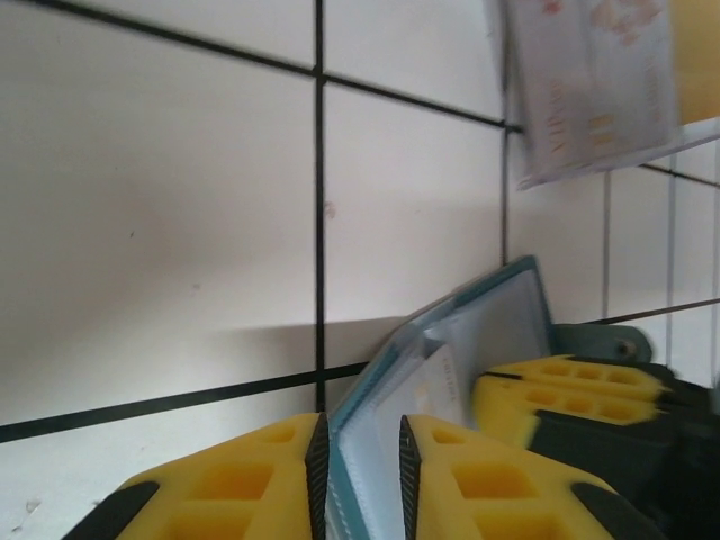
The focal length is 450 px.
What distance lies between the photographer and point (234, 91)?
0.13m

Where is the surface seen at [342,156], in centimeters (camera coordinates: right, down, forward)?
(-0.5, -4.0, 15.3)

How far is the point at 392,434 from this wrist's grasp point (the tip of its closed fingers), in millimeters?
56

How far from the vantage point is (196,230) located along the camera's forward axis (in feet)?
0.41

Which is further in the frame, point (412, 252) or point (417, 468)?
point (412, 252)

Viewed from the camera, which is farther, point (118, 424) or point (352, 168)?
point (352, 168)

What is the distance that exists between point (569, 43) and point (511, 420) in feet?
0.50

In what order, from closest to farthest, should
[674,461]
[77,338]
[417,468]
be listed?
[417,468] → [77,338] → [674,461]

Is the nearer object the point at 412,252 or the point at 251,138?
the point at 251,138

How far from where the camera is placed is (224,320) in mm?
130

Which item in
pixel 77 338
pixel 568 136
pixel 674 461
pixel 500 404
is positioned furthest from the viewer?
pixel 568 136

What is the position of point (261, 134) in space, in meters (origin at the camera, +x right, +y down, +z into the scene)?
(-0.029, -0.042, 0.135)

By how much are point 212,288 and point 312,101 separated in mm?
68

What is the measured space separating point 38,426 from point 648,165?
0.35 meters

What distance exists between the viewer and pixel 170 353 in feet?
0.40

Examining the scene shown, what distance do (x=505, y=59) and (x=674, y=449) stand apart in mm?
166

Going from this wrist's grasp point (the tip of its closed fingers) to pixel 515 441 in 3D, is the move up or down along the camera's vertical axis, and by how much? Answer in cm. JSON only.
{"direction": "down", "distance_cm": 2.4}

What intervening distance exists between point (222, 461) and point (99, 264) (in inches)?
2.65

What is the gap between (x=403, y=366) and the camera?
153 millimetres

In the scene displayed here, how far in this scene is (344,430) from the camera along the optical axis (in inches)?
5.16

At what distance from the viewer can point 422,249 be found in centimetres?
17.6

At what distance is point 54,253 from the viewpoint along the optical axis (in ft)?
0.34

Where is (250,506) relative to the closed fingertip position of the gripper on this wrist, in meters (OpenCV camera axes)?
(-0.015, -0.004, -0.036)

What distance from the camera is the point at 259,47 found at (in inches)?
5.26

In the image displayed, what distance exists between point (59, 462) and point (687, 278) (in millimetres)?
412

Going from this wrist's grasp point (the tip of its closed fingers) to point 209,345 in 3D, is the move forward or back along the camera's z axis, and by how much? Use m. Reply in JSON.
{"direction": "forward", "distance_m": 0.034}

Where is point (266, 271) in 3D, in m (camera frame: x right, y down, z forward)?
(-0.028, 0.000, 0.137)
